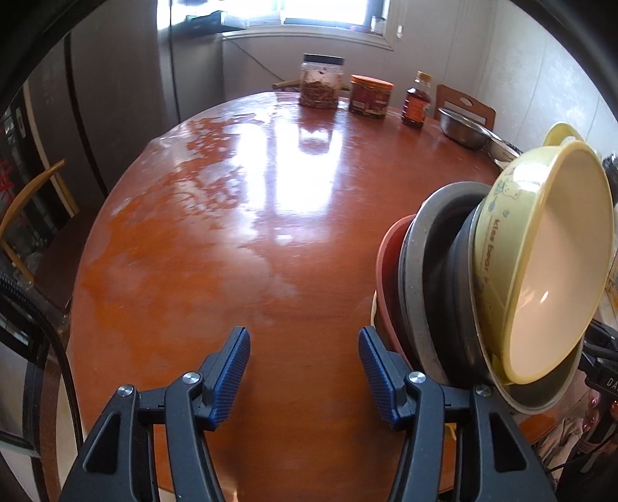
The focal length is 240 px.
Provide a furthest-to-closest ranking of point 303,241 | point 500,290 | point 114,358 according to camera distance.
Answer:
point 303,241
point 114,358
point 500,290

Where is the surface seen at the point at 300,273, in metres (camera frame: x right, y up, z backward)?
(-0.005, -0.003, -0.176)

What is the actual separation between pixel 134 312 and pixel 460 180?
0.46m

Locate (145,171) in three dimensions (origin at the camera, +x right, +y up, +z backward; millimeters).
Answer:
(-227, 138, -255)

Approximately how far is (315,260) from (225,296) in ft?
0.24

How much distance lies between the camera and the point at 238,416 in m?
0.11

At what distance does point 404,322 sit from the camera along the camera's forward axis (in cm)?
9.8

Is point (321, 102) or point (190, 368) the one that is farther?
point (321, 102)

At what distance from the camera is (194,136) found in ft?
1.07

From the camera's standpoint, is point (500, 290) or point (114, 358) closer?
point (500, 290)

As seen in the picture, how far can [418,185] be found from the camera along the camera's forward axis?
0.28 meters

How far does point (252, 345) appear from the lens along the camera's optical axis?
140mm

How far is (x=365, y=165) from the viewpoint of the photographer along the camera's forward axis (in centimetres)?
29.2

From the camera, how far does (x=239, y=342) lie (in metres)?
0.10

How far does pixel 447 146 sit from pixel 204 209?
0.52m

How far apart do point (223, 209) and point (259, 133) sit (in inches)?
8.04

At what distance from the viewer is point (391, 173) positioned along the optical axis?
0.28 metres

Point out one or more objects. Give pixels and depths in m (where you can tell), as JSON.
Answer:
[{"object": "wooden chair", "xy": [31, 187]}, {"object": "steel bowl", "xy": [463, 129], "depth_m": 0.418}, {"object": "clear jar", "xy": [320, 81]}, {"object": "red-lidded jar", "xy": [369, 97], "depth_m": 0.416}, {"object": "pink plate", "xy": [386, 270]}, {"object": "round wooden table", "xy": [250, 232], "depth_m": 0.197}]
